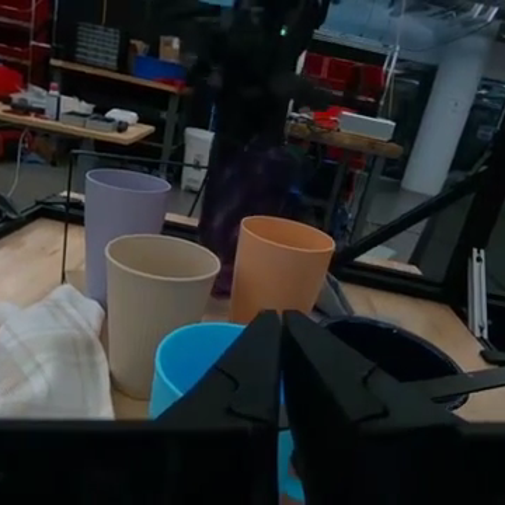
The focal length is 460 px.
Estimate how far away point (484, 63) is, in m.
4.762
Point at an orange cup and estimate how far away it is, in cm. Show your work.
Location: (285, 250)
Edges: (234, 267), (323, 279)
Size in pixels = √((323 − 234)² + (279 − 267)²) = 90 px
Physical size ≈ 7.0 cm
Distance = focal length × physical size ÷ size in pixels = 460 × 7.0 ÷ 90 = 35.8 cm
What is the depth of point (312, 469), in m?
0.080
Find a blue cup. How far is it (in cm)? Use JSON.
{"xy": [194, 344], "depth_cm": 27.8}
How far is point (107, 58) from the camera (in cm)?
451.4
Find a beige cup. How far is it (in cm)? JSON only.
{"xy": [140, 281], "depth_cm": 29.9}
